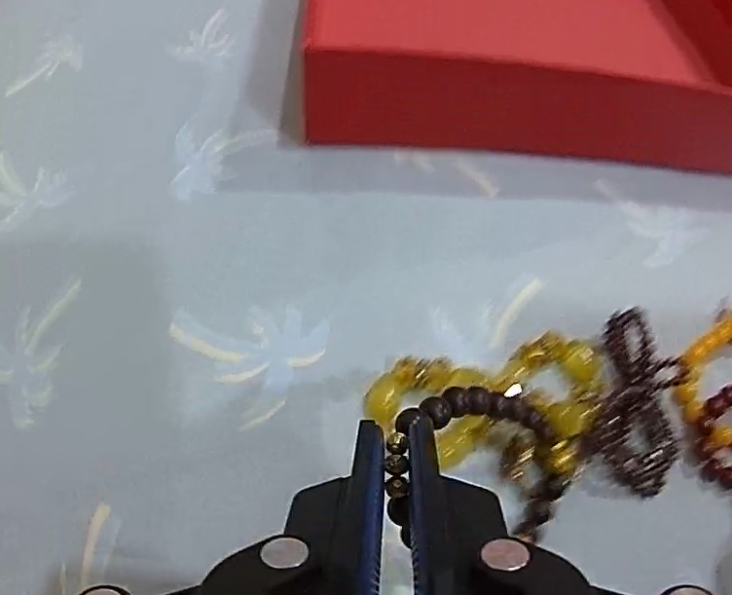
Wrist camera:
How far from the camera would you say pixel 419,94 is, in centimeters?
21.3 centimeters

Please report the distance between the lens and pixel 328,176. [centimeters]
23.0 centimeters

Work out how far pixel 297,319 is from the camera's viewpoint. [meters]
0.196 meters

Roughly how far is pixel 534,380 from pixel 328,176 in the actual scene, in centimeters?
11.0 centimeters

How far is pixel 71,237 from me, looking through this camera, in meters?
0.207 meters

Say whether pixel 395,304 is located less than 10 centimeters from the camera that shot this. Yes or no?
no

